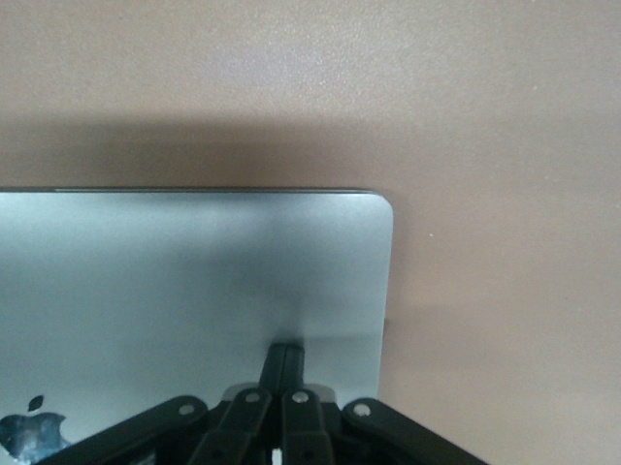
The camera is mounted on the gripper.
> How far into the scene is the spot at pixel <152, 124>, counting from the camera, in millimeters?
Somewhere near 137 millimeters.
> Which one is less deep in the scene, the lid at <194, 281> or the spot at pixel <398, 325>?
The lid at <194, 281> sits closer.
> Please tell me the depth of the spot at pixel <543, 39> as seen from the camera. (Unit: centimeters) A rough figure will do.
That's 14 centimeters.
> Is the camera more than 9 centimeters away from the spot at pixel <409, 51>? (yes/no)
yes
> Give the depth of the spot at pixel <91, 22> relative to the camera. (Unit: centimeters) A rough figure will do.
13 centimeters.
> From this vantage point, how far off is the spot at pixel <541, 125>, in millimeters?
Roughly 151 millimeters.
